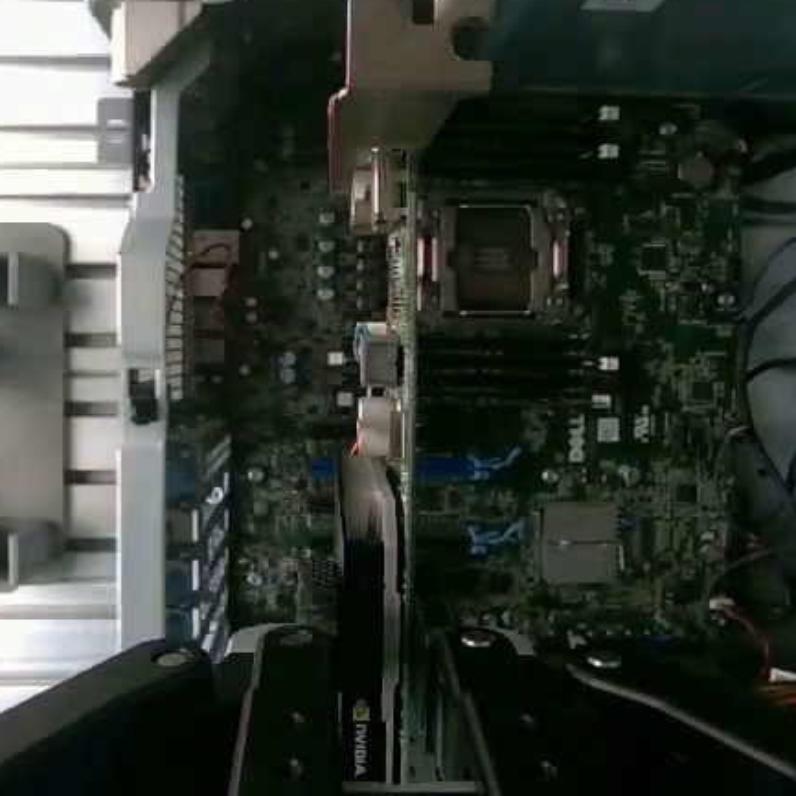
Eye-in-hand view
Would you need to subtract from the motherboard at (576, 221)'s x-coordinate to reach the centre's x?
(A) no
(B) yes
B
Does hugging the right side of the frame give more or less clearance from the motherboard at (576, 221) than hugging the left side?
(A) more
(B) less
B
